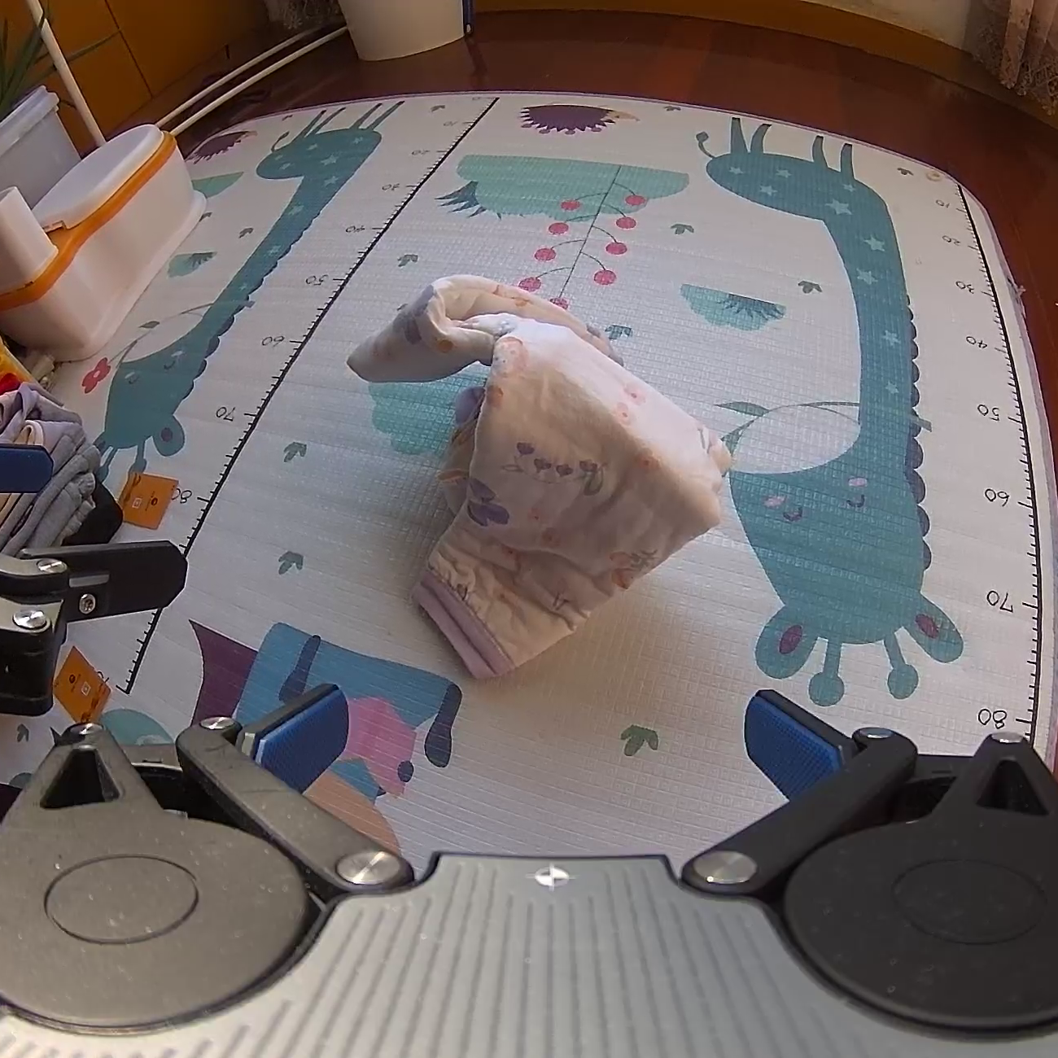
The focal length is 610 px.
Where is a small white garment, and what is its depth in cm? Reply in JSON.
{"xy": [574, 475], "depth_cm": 33.7}
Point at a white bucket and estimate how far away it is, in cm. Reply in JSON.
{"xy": [375, 38], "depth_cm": 99.4}
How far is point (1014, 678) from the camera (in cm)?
37.7
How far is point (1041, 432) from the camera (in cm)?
46.4
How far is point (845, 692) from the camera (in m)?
0.397
